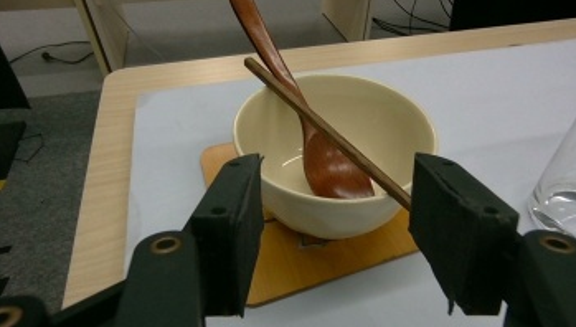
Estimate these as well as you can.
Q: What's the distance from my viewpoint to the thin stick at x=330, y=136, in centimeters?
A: Close to 19.8 cm.
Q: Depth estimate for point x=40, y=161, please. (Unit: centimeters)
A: Somewhere near 124.5 cm.
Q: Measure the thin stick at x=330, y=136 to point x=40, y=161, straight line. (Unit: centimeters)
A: About 135.2 cm, straight-line.
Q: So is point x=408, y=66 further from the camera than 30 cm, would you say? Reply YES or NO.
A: YES
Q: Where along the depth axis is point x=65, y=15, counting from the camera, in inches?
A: Estimated at 83.7 in.
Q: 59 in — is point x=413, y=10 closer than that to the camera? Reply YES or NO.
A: NO
